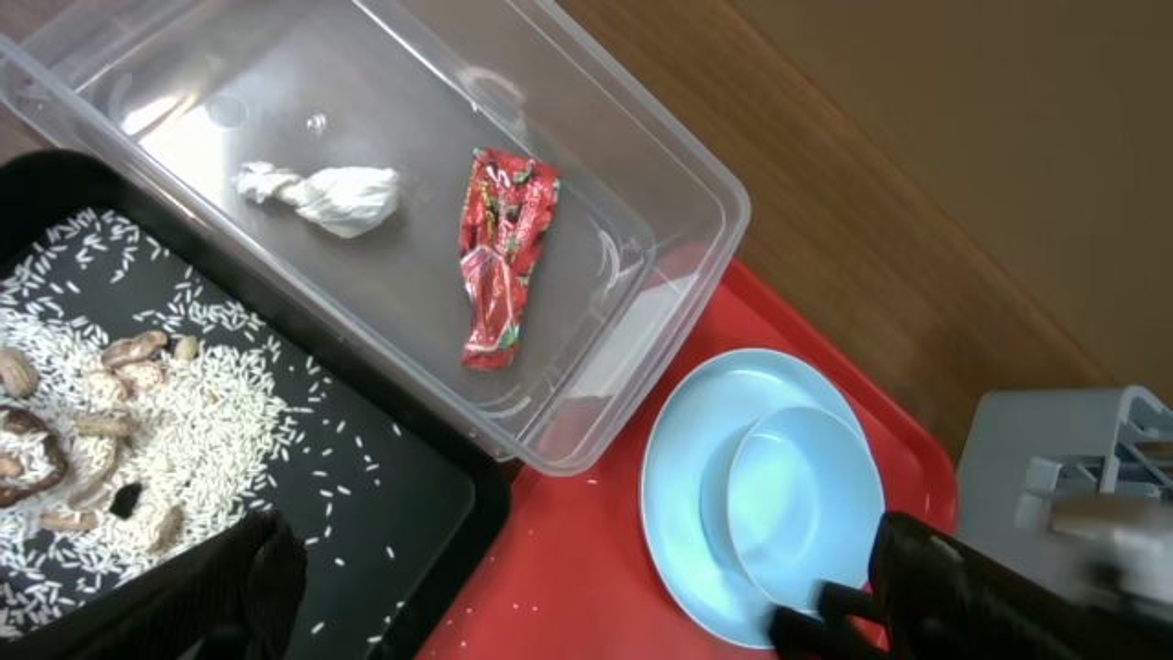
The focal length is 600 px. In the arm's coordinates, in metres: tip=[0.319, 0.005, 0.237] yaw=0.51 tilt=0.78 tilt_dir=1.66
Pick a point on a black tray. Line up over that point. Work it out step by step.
Black tray: pixel (433, 512)
Going straight down, the gripper lands at: (412, 495)
Gap right in the image ≈ 0.012 m
Gap up in the image ≈ -0.009 m
Image right, in the arm's axes = (cos(yaw), sin(yaw)) = (cos(0.51), sin(0.51)) = (0.873, 0.488)
Image up, in the arm's axes = (-sin(yaw), cos(yaw)) = (-0.488, 0.873)
Move = gap right · image right + gap up · image up = 0.012 · (0.873, 0.488) + (-0.009) · (-0.488, 0.873) = (0.015, -0.002) m
Goal = tip + move = (0.319, 0.005) + (0.015, -0.002) = (0.334, 0.003) m
Length of the move = √(0.015² + (-0.002)²) = 0.015 m
Lined up to begin with (within 0.02 m)? 0.015 < 0.02, so yes
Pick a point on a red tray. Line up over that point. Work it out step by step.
Red tray: pixel (563, 596)
Going straight down, the gripper lands at: (412, 495)
Gap right in the image ≈ 0.087 m
Gap up in the image ≈ -0.056 m
Image right, in the arm's axes = (cos(yaw), sin(yaw)) = (cos(0.51), sin(0.51)) = (0.873, 0.488)
Image up, in the arm's axes = (-sin(yaw), cos(yaw)) = (-0.488, 0.873)
Move = gap right · image right + gap up · image up = 0.087 · (0.873, 0.488) + (-0.056) · (-0.488, 0.873) = (0.103, -0.006) m
Goal = tip + move = (0.319, 0.005) + (0.103, -0.006) = (0.422, -0.001) m
Length of the move = √(0.103² + (-0.006)²) = 0.103 m
Lined up to begin with (within 0.02 m)? 0.103 ≥ 0.02, so no
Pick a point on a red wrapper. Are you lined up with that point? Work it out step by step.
Red wrapper: pixel (510, 198)
Going straight down, the gripper lands at: (412, 495)
Gap right in the image ≈ 0.043 m
Gap up in the image ≈ 0.173 m
Image right, in the arm's axes = (cos(yaw), sin(yaw)) = (cos(0.51), sin(0.51)) = (0.873, 0.488)
Image up, in the arm's axes = (-sin(yaw), cos(yaw)) = (-0.488, 0.873)
Move = gap right · image right + gap up · image up = 0.043 · (0.873, 0.488) + 0.173 · (-0.488, 0.873) = (-0.047, 0.172) m
Goal = tip + move = (0.319, 0.005) + (-0.047, 0.172) = (0.272, 0.177) m
Length of the move = √((-0.047)² + 0.172²) = 0.178 m
Lined up (within 0.02 m)? 0.178 ≥ 0.02, so no
